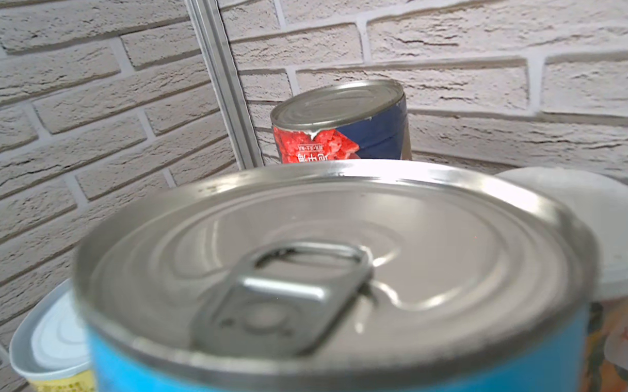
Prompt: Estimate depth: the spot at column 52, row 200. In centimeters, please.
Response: ~49.6 cm

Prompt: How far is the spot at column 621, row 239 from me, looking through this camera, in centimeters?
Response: ~10.4 cm

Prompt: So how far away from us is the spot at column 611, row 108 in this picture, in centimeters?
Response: ~24.5 cm

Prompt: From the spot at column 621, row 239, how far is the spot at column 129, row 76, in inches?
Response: ~23.0 in

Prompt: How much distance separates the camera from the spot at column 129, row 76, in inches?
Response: ~20.7 in

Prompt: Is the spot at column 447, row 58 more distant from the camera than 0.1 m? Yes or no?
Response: yes

